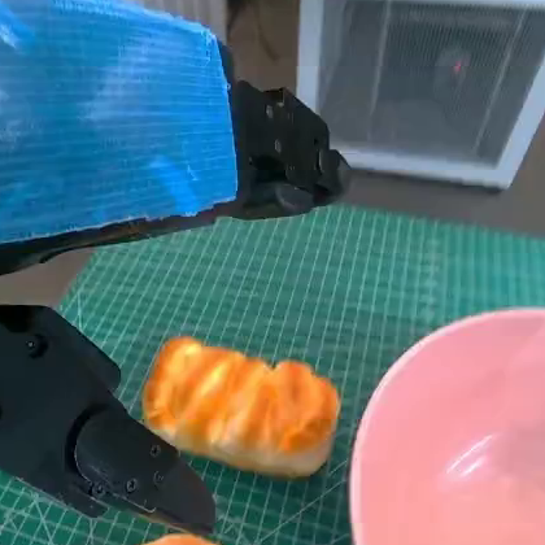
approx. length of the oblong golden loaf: 11cm
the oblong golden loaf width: 6cm
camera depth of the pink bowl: 27cm
